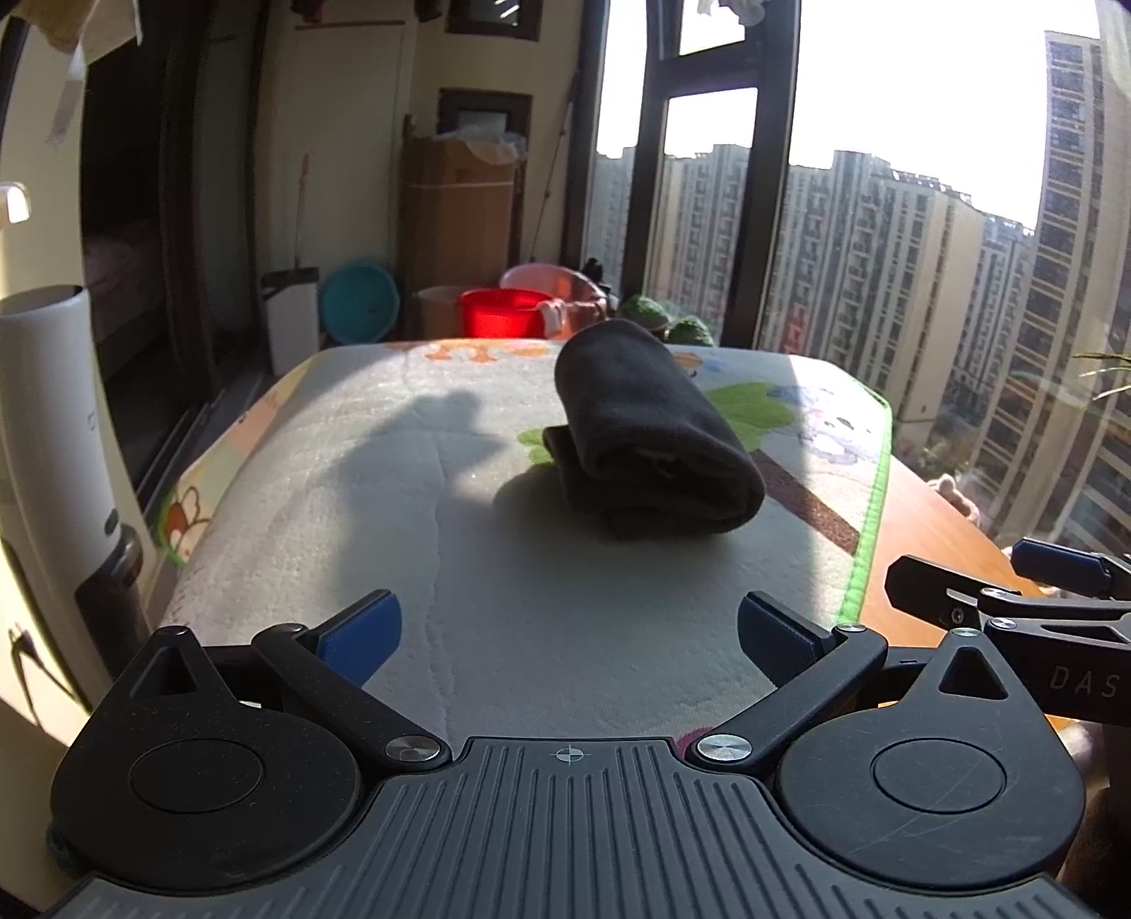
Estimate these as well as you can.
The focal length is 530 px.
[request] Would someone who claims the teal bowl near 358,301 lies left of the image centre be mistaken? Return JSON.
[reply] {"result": "no"}
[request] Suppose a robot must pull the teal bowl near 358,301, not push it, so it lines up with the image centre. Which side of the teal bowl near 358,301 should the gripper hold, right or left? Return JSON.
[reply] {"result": "right"}
